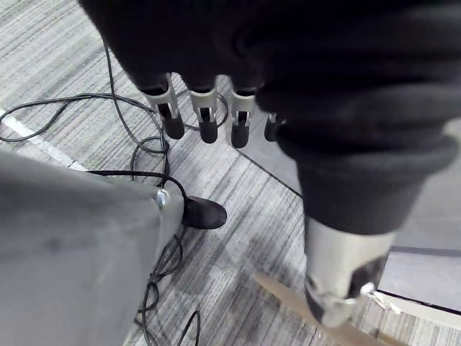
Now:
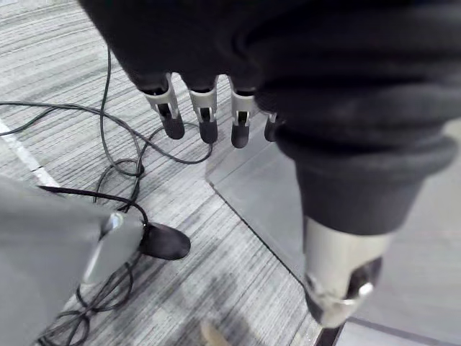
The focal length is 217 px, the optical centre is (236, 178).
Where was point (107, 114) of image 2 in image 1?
[118, 96]
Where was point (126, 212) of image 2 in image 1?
[163, 187]
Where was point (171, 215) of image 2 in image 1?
[203, 183]
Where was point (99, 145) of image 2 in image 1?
[119, 130]
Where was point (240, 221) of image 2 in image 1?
[269, 177]
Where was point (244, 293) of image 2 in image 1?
[286, 242]
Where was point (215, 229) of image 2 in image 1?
[247, 189]
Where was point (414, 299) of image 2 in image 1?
out of view
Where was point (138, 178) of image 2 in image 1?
[166, 154]
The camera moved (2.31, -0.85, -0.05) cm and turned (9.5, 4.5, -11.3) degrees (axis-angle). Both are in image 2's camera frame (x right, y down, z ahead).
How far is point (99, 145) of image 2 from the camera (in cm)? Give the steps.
Same point in image 1: (119, 130)
Lens distortion: small
Without the rotation = (119, 130) rotated by (-9.5, -4.5, 11.3) degrees = (109, 141)
Disparity in x = 109 − 99 = 10 px
Pixels from centre = 109 − 236 = -127 px
Depth = (focal length × move right − pixels from centre × move ahead) / disparity = (217 × 2.31 − (-127) × (-0.05)) / 10 = (501.27 − 6.35) / 10 = 494.92 / 10 = 49.5 cm
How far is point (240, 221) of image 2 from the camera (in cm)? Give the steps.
Same point in image 1: (269, 177)
Lens distortion: small
Without the rotation = (269, 177) rotated by (-9.5, -4.5, 11.3) degrees = (248, 218)
Disparity in x = 248 − 240 = 8 px, too small to triangulate
Depth by eye ≈ 57.0 cm
